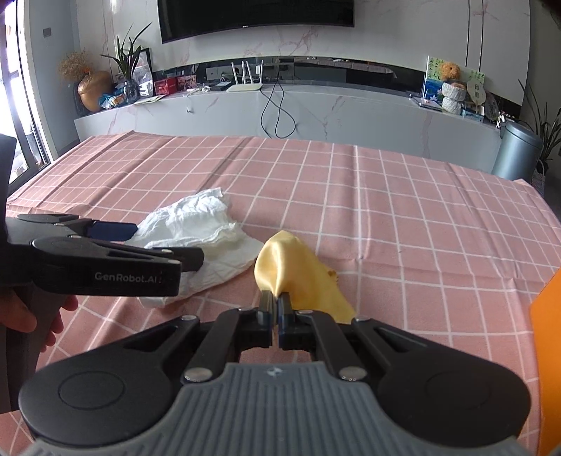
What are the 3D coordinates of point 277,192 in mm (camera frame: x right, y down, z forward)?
(0, -49, 292)

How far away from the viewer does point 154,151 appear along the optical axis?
0.419 meters

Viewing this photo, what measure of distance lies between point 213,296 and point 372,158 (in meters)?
0.293

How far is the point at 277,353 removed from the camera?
0.512ft

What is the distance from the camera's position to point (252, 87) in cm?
125.2

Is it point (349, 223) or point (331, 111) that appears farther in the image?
point (331, 111)

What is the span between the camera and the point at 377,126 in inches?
46.28

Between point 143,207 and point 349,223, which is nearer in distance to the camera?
point 349,223

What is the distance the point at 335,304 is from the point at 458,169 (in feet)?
1.134

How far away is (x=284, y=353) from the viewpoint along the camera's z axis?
0.155 m

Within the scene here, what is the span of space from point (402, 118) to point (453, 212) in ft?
3.607

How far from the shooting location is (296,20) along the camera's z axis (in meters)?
1.024

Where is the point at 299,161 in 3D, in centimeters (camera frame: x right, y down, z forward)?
(3.1, -10.2, 35.0)

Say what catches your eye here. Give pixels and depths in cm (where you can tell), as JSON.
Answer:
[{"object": "yellow cloth", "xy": [291, 267], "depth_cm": 15.4}, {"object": "orange box", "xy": [548, 351]}, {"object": "white cloth", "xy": [196, 228], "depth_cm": 21.4}]

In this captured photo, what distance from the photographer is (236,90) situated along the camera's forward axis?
1.247 m

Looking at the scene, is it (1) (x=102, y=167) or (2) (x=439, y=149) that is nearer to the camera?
(1) (x=102, y=167)

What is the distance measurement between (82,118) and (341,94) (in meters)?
1.955

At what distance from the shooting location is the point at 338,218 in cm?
25.4
